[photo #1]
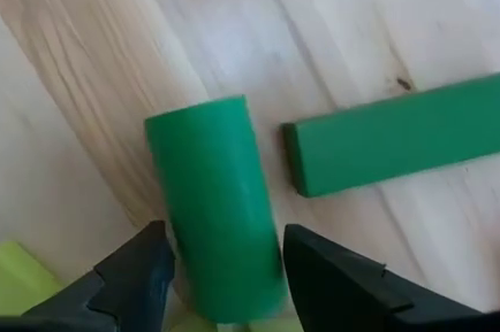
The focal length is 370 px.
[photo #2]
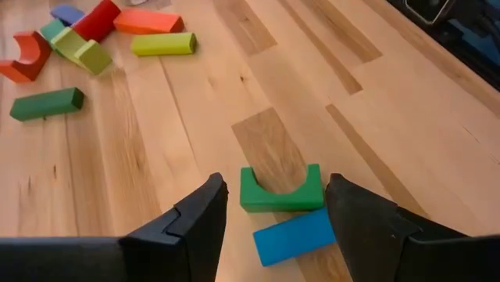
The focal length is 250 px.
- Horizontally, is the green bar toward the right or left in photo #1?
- Right
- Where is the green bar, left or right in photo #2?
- Left
